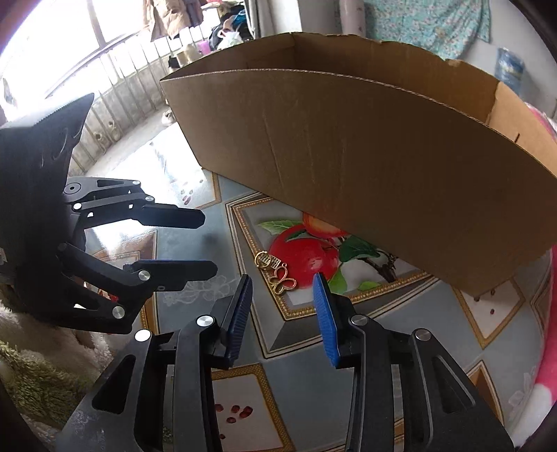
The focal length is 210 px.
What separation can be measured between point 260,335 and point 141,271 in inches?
3.37

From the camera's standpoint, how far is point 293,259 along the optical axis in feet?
0.509

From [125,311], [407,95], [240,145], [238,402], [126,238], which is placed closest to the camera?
[407,95]

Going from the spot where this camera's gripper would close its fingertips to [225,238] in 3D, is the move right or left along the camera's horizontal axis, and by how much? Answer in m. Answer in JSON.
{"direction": "left", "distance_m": 0.051}

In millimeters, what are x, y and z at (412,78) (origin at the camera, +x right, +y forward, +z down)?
(163, 187, -192)

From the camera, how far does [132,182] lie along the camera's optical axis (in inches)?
5.49

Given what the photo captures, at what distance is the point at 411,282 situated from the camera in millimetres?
132

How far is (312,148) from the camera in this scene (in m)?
0.111

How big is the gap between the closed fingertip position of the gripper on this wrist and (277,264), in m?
0.028

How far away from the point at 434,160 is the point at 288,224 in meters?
0.121

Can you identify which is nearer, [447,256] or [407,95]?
[407,95]

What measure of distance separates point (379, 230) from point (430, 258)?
4.2 centimetres

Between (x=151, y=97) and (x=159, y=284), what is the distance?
2652 millimetres

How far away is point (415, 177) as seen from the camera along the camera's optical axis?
84mm

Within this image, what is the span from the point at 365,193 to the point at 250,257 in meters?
0.096

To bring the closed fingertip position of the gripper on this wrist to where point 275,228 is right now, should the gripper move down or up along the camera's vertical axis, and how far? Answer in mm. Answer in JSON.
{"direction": "up", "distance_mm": 36}

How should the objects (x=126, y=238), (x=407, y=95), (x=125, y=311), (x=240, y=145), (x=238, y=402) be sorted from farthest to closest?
(x=126, y=238) > (x=240, y=145) > (x=238, y=402) > (x=125, y=311) > (x=407, y=95)

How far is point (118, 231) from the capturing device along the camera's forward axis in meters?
0.202

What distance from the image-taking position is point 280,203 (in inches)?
7.32

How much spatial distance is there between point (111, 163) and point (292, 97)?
7.030 feet

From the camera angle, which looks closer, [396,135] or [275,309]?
[396,135]

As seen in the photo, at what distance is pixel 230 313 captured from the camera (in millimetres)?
84

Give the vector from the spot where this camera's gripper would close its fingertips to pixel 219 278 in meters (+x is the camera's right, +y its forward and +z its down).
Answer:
(-0.051, 0.027, 0.003)

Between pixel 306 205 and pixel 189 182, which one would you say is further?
pixel 189 182

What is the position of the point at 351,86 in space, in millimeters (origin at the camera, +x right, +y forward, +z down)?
(26, 67, -55)

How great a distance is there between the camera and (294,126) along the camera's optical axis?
104mm

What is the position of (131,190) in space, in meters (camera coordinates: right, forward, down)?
(-0.121, 0.134, -0.030)
